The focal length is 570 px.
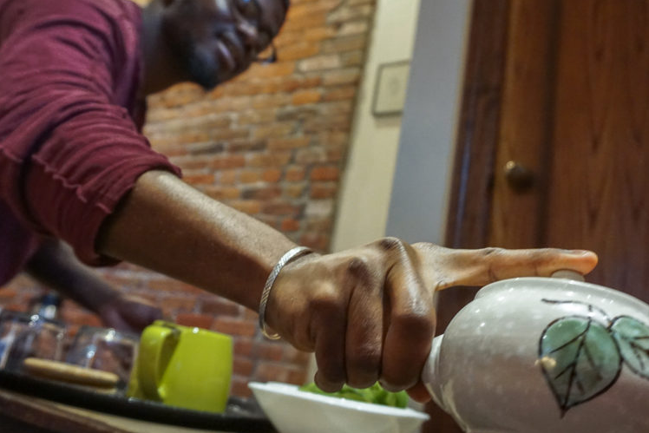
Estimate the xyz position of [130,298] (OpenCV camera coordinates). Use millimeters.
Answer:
(-410, 174, 1195)

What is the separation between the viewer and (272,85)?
2372 mm

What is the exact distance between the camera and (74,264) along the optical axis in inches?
50.8

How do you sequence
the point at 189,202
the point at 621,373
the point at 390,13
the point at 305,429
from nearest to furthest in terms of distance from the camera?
1. the point at 621,373
2. the point at 189,202
3. the point at 305,429
4. the point at 390,13

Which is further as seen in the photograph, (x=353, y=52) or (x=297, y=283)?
(x=353, y=52)

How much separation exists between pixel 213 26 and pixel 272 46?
10.9 inches

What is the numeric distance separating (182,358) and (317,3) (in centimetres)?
197

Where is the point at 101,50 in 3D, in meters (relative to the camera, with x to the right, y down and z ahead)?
(-0.30, -0.22, 0.74)

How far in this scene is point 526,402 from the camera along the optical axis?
273 mm

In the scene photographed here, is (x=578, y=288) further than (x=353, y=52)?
No

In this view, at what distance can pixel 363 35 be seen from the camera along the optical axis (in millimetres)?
2163

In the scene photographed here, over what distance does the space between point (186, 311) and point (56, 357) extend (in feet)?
4.51

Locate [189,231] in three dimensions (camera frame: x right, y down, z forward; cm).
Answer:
(-11, 1, 46)

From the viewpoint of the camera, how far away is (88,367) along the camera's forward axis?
86 cm

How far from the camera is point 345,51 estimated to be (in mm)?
2195

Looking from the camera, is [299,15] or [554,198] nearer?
[554,198]

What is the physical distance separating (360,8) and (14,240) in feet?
5.38

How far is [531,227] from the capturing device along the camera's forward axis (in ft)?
4.31

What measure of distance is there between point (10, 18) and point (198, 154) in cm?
170

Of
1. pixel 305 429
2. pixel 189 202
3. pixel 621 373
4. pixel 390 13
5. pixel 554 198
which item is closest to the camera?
pixel 621 373

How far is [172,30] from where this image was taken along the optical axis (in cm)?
135

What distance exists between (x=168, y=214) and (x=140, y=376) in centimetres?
33

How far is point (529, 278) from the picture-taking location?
319 millimetres
